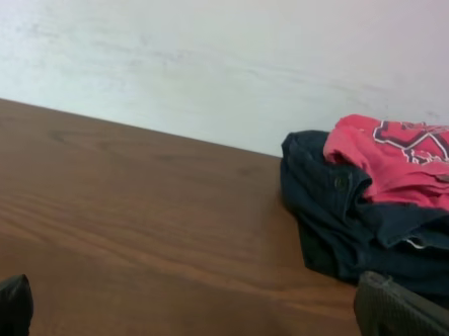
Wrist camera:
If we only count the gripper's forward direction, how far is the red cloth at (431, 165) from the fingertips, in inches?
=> 10.2 in
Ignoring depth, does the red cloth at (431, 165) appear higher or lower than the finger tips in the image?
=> Higher
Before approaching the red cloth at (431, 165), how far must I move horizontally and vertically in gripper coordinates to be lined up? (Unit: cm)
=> Right: 25.9 cm / down: 6.0 cm
